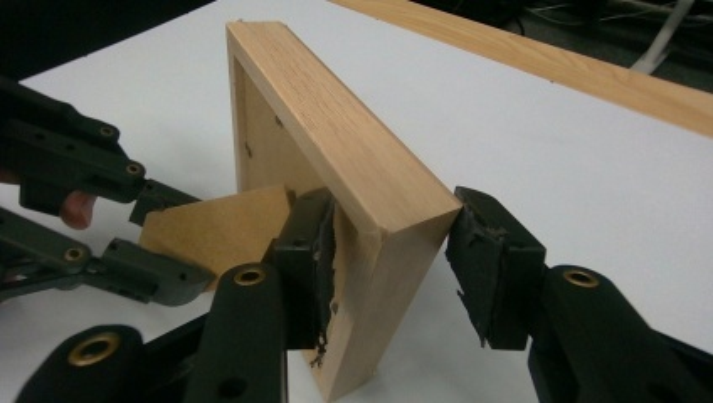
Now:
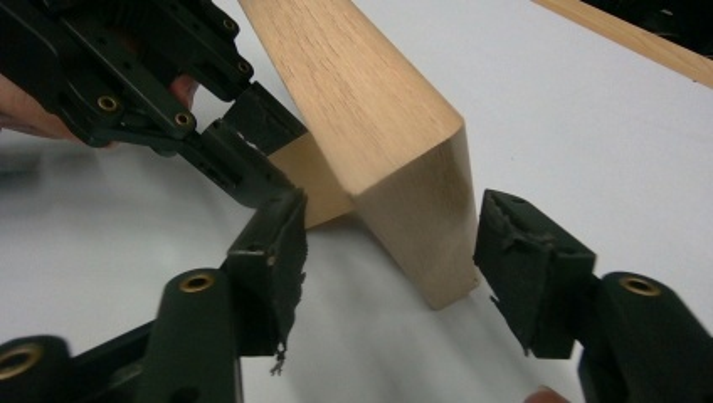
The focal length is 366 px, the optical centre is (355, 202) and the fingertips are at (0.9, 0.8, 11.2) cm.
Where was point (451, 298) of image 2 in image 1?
[346, 388]
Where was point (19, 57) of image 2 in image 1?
out of view
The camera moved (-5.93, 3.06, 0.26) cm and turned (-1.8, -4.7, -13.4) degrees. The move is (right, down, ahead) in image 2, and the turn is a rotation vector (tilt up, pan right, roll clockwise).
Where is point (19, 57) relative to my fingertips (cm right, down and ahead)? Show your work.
In image 1: out of view, so can't triangulate
Depth ≈ 11.1 cm
Right of the camera = (x − centre x) × depth / focal length = (19 − 355) × 11.1 / 366 = -10.2 cm
Down from the camera = (y − centre y) × depth / focal length = (57 − 202) × 11.1 / 366 = -4.4 cm
From the fingertips = (right, down, depth) − fingertips = (-10.2, -4.4, 11.1) − (0.9, 0.8, 11.2) = (-11.1, -5.2, -0.1) cm
Between the fingers? no
